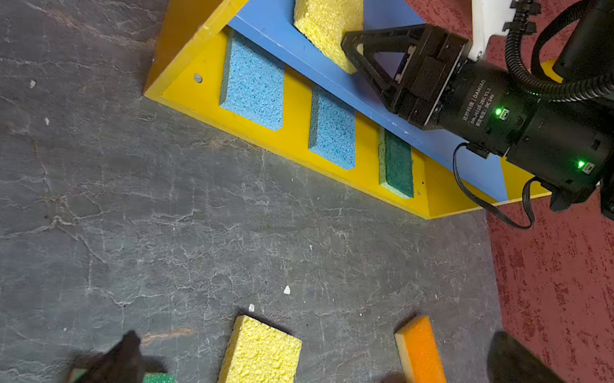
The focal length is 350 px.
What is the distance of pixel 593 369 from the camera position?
688 mm

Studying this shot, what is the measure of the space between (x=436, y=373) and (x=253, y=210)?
356mm

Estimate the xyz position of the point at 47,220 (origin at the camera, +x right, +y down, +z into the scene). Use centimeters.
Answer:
(-18.8, 1.8, 26.1)

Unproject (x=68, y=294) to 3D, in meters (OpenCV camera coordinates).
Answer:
(-0.170, 0.068, 0.262)

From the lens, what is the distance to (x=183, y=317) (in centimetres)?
31.6

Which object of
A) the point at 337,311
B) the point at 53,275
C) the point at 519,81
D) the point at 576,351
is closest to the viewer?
the point at 519,81

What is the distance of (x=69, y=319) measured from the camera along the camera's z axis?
0.260 metres

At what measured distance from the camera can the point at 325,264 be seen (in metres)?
0.442

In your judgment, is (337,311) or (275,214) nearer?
(275,214)

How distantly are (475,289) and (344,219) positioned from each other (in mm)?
390

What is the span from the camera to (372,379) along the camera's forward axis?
457 millimetres

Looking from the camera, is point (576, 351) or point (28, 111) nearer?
point (28, 111)

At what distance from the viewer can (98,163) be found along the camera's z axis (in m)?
0.290

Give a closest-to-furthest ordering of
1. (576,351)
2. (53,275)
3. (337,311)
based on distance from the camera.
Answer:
(53,275), (337,311), (576,351)

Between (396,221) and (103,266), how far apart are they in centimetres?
42.2

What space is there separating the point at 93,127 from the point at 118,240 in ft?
0.297

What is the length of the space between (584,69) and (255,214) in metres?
0.305

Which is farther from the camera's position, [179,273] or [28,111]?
[179,273]

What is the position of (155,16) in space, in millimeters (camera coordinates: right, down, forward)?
(-157, -171, 351)

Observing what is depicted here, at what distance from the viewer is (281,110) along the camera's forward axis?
1.345ft

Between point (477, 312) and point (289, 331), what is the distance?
47.3 cm

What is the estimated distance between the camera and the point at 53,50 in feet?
0.926

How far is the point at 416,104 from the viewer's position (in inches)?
9.66
